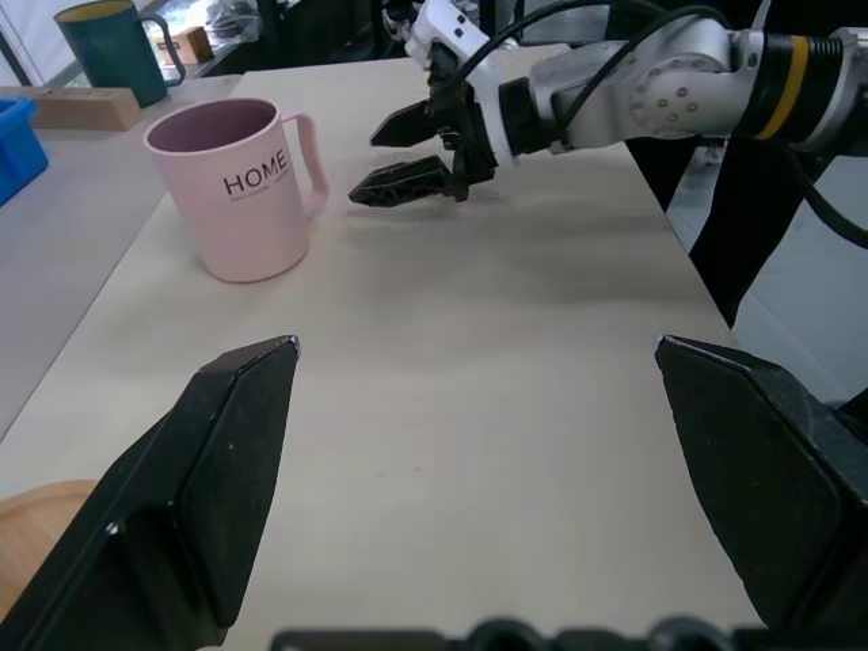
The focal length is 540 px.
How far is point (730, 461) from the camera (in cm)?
7.7
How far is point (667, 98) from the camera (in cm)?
29.7
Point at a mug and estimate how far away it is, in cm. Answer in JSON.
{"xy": [246, 190], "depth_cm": 31.5}
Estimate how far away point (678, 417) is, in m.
0.093
